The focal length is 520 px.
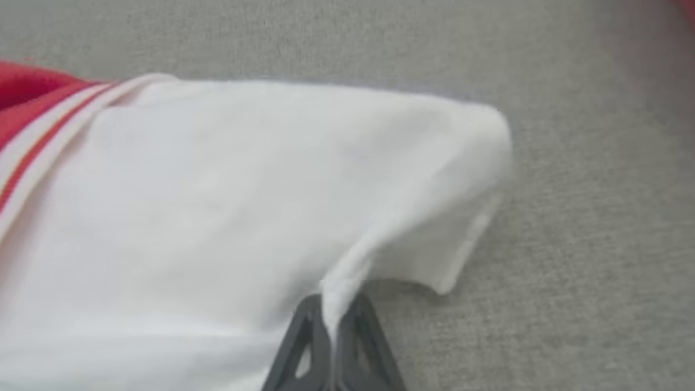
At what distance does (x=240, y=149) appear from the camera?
10.3 cm

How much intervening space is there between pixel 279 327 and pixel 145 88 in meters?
0.07

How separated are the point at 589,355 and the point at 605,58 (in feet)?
0.31

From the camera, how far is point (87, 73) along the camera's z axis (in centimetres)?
19.3

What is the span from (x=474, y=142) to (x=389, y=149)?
0.049ft

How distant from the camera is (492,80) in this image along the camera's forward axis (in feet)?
0.51

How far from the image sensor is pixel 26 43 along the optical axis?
8.80 inches

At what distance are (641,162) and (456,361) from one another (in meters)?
0.07

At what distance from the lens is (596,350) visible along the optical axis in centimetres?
9.8

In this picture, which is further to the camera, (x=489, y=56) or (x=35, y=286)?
(x=489, y=56)

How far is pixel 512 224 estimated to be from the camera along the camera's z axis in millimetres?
119

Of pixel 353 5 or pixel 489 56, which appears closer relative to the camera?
pixel 489 56

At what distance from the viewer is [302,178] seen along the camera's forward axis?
9.8cm

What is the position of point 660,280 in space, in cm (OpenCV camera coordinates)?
(6.3, 1.7, 10.6)

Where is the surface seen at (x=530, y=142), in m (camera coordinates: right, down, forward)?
(0.046, -0.013, 0.136)

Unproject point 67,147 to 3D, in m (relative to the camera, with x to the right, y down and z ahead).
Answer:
(-0.061, -0.010, 0.112)

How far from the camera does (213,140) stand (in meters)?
0.10

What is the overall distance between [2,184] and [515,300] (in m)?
0.11

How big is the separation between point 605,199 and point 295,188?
0.236 feet

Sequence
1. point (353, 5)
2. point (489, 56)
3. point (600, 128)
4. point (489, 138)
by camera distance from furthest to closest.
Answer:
1. point (353, 5)
2. point (489, 56)
3. point (600, 128)
4. point (489, 138)

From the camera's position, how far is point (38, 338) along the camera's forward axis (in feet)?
0.32

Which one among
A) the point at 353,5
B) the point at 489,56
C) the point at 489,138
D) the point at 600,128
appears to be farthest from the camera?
the point at 353,5

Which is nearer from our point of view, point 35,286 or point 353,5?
point 35,286
